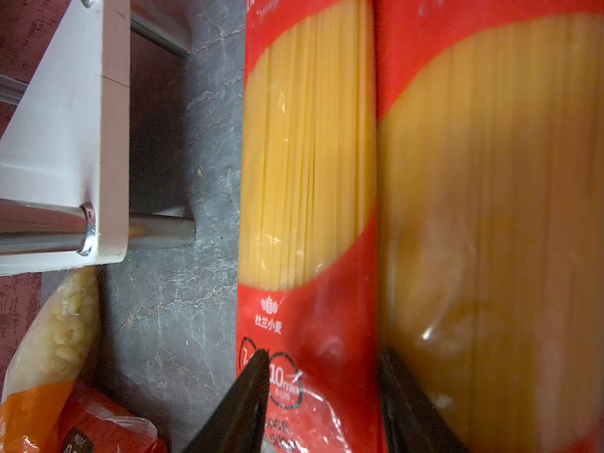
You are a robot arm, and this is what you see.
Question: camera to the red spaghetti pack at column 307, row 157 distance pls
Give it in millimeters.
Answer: 106 mm

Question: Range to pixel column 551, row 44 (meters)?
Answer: 0.062 m

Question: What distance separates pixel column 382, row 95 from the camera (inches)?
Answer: 3.7 in

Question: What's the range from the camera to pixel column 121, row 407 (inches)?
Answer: 10.4 in

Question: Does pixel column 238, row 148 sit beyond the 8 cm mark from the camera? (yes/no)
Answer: Yes

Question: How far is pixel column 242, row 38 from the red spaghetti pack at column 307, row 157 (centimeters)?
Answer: 13.7 cm

